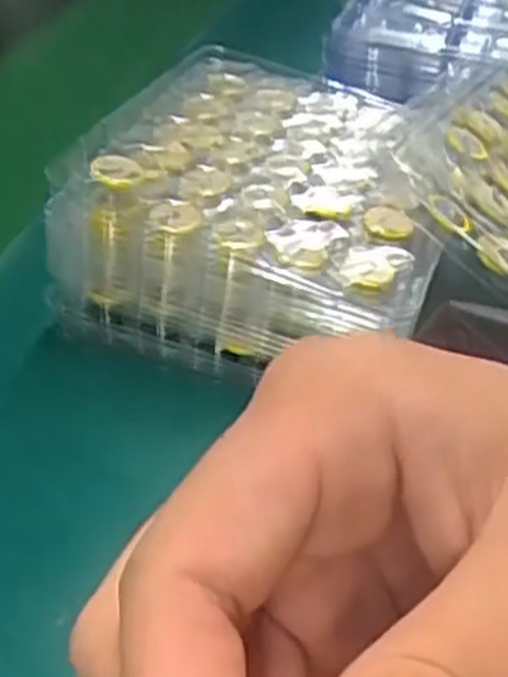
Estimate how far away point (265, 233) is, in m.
0.34
